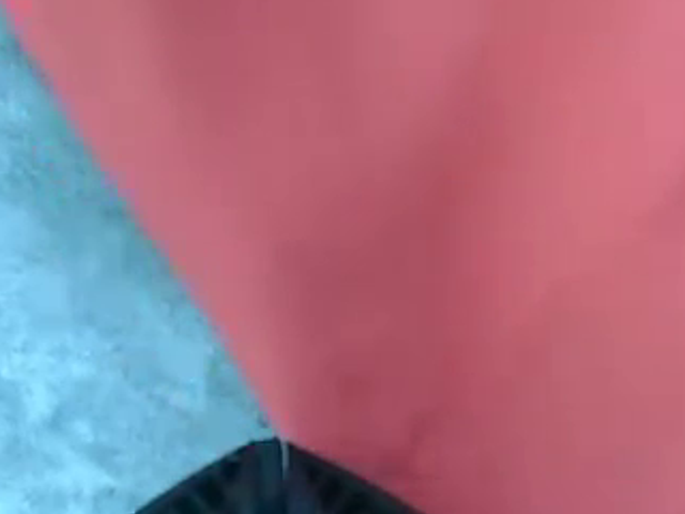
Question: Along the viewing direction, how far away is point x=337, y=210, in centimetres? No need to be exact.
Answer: 12 cm.

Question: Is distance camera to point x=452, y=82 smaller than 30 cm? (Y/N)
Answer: Y.

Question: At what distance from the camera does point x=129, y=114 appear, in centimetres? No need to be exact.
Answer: 12 cm.

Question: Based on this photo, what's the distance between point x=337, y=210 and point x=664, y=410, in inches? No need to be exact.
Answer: 2 in.

